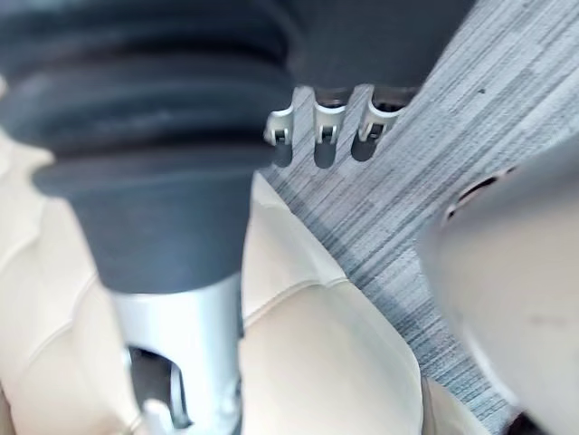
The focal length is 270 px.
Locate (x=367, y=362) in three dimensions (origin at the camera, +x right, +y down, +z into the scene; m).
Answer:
(0.086, 0.134, 0.270)

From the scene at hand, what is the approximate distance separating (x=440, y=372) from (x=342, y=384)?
371mm

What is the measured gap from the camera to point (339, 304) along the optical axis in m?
0.32

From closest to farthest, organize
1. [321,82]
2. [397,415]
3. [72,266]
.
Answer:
1. [321,82]
2. [397,415]
3. [72,266]

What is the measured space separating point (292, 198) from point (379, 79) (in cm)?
60.2

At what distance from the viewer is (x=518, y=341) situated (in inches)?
2.62

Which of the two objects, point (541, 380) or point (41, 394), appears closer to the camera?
point (541, 380)

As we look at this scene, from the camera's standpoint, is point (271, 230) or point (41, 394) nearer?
point (271, 230)

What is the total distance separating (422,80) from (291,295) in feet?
0.79

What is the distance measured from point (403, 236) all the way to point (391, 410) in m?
0.38

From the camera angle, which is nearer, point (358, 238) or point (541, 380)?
point (541, 380)

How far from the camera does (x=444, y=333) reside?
512 millimetres

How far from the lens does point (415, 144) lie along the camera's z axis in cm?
56.5

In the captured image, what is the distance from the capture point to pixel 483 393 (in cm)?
47.4

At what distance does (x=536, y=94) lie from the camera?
1.585 ft

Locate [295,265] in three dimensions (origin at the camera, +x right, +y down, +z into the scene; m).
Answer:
(0.016, 0.044, 0.326)

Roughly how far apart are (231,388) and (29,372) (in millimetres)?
591

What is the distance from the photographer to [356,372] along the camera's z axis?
0.850 feet

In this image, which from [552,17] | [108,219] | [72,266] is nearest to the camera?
[108,219]

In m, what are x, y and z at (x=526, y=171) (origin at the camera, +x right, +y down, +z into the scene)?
(0.072, -0.016, 0.079)

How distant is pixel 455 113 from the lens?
21.22 inches

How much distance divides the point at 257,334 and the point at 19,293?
0.48 meters

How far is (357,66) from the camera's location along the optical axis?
0.07m
